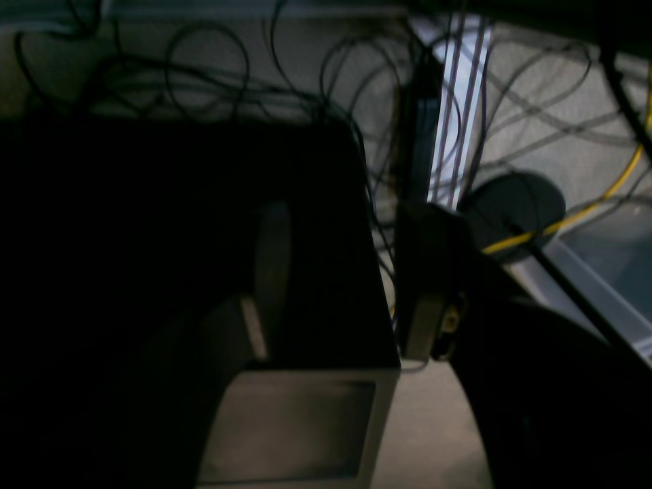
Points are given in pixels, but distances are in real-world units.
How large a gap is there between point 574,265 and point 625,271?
0.110 meters

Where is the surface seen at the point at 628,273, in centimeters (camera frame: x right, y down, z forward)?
(63.7, 6.1, 72.8)

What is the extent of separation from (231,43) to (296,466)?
0.555 metres

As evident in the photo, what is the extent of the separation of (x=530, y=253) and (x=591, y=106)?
0.283m

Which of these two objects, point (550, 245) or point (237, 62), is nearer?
point (237, 62)

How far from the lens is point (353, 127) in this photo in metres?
0.625

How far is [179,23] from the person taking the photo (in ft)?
1.781

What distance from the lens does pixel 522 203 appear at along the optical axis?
70.8 cm

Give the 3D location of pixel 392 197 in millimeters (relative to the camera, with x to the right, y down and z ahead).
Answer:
(127, -89, 695)

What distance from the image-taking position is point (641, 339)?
589 millimetres

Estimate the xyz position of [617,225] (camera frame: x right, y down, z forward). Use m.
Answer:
(0.659, -0.044, 0.784)

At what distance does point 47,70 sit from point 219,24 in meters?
0.274

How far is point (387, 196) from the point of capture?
691 millimetres

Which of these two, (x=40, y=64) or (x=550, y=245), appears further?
(x=550, y=245)

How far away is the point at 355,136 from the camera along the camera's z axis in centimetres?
63.2

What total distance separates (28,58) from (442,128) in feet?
2.077

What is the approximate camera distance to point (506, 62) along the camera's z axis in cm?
57.8

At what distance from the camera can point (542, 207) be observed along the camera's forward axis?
713 mm

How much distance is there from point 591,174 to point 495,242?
8.85 inches

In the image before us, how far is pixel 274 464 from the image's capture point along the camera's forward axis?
31.6 cm
